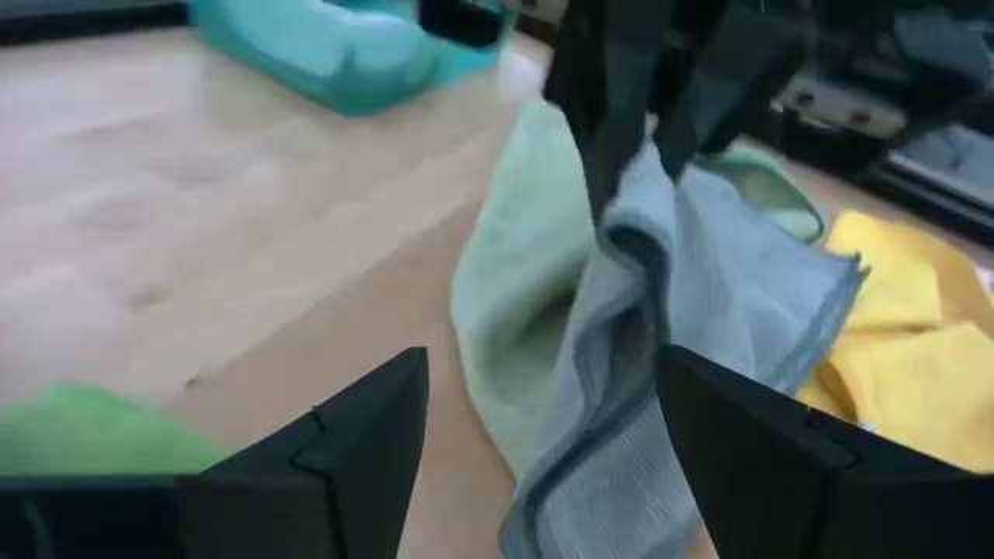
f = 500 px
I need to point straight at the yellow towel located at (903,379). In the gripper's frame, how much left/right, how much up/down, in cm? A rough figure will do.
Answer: 20 right, 8 down
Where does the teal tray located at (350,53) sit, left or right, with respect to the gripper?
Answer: left
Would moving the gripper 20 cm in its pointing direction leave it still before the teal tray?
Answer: Yes.
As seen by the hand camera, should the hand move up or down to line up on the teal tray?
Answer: up
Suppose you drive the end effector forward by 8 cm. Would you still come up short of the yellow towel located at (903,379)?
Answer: Yes.
